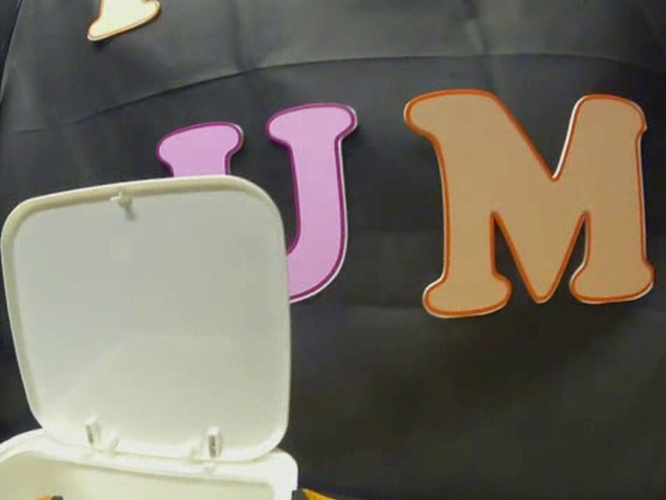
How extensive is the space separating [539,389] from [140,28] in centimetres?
97.5

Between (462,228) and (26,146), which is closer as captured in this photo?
(462,228)

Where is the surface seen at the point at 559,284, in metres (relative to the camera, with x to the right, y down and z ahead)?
(0.319, 0.033, 0.590)

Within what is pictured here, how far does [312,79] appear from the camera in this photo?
2.274ft

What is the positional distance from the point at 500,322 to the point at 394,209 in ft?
0.742

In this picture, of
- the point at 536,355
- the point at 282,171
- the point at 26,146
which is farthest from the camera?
the point at 26,146

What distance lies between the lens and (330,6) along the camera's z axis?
694mm

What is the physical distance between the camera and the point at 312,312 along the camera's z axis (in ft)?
2.235

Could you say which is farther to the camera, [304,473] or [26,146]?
[26,146]

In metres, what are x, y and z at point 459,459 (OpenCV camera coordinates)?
(0.212, 0.326, 0.613)

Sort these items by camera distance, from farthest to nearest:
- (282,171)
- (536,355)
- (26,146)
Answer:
(26,146), (282,171), (536,355)

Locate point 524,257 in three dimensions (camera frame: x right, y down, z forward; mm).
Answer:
(266, -1, 603)

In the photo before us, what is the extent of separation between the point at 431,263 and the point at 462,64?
338mm

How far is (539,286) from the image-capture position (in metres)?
0.597

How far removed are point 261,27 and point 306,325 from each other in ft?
1.851

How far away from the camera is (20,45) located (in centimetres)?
88.0

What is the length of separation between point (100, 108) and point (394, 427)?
2.724 ft

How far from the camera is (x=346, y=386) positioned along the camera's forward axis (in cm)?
66.4

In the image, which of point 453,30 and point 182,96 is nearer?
point 453,30

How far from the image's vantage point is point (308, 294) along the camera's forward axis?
0.684m

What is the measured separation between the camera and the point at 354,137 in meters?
0.680

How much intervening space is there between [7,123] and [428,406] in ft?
3.625

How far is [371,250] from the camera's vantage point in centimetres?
66.7
